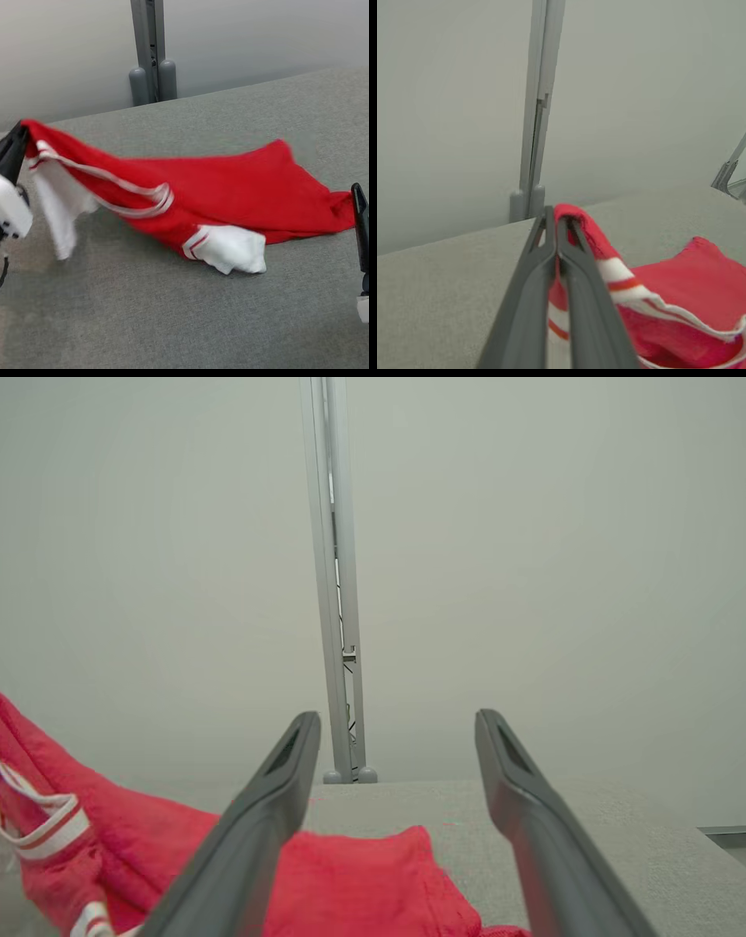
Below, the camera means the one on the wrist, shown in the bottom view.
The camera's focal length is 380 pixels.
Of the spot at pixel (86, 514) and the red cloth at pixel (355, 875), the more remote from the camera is the spot at pixel (86, 514).
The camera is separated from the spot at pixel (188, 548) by 27.7 inches.
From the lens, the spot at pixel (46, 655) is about 29.3 inches away.
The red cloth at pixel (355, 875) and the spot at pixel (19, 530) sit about 32.8 inches from each other.
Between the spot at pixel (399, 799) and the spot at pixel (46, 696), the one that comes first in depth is the spot at pixel (399, 799).
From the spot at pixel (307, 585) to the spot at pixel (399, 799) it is 16.8 inches.
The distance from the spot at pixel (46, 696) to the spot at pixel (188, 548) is 16.2 inches.
